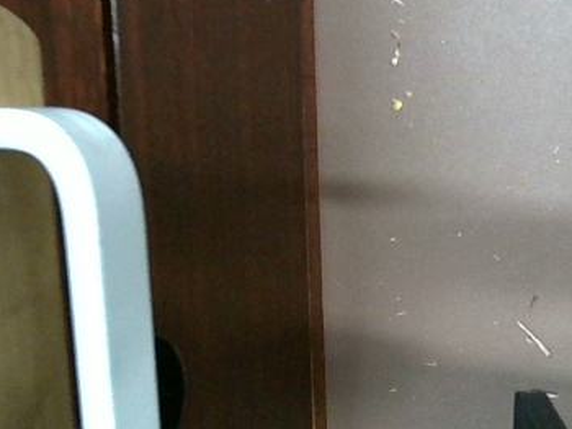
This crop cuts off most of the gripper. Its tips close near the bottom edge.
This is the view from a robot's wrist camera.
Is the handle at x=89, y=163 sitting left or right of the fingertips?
Left, I think.

